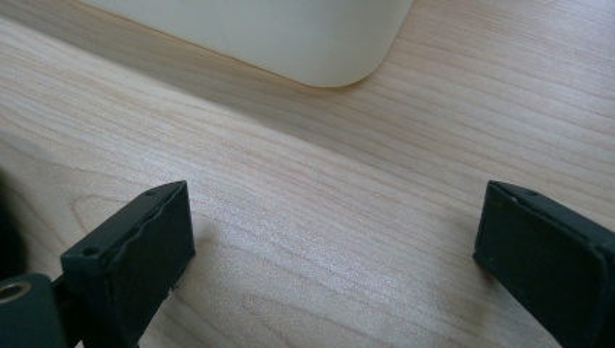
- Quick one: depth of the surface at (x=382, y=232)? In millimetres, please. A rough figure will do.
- 101 millimeters
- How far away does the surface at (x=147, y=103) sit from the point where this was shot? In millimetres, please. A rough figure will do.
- 125 millimeters
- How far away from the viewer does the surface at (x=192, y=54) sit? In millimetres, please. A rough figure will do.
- 137 millimeters
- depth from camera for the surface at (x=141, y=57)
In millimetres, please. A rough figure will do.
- 137 millimeters
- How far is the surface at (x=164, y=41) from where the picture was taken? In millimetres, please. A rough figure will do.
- 141 millimeters
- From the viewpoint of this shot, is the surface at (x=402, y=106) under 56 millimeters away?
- no
